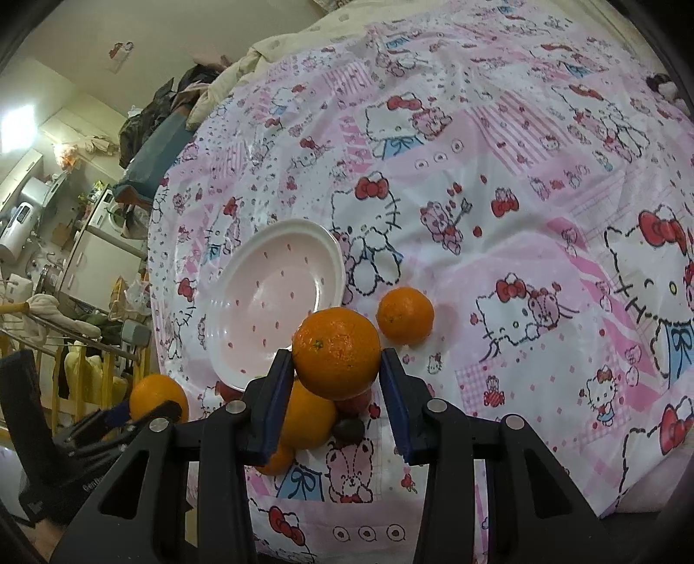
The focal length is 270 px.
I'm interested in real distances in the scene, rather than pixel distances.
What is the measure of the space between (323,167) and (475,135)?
0.659ft

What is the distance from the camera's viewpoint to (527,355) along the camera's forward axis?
0.141 metres

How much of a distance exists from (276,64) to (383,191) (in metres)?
0.679

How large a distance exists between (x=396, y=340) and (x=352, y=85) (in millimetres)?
435

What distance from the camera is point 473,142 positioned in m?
0.212

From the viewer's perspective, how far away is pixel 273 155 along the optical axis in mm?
404

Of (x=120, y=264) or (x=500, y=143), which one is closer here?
(x=500, y=143)

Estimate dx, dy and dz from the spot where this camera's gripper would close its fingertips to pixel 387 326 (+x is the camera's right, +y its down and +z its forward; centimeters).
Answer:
(3.6, -0.9, 6.1)

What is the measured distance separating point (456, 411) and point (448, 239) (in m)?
0.177

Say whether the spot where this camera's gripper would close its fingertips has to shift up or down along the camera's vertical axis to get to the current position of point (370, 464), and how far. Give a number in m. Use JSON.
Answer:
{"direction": "down", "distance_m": 0.096}

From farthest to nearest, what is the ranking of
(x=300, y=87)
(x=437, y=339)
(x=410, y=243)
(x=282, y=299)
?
(x=300, y=87)
(x=282, y=299)
(x=410, y=243)
(x=437, y=339)

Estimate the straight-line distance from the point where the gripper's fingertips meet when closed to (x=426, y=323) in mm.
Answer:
83

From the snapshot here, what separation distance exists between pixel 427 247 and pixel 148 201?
619mm

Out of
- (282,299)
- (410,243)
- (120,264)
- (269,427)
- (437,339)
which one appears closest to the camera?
(269,427)

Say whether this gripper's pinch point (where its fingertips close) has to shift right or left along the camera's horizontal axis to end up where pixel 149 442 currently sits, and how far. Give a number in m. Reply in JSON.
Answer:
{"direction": "left", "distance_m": 0.053}

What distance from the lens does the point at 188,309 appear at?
36.8 centimetres

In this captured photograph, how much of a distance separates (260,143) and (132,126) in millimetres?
681

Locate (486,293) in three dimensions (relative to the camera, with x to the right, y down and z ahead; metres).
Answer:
(0.112, 0.004, 0.178)

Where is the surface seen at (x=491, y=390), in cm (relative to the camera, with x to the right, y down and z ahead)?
(10.2, 6.7, 14.6)

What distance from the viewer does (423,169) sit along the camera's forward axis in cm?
24.1

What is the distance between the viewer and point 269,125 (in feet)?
1.514

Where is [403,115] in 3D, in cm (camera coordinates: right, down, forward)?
(8.6, -22.4, 28.7)

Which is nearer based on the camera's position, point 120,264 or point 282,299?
point 282,299

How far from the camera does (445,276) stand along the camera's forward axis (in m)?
0.208

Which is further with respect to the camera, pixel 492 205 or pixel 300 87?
pixel 300 87

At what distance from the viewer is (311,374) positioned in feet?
0.361

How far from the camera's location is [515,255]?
6.86 inches
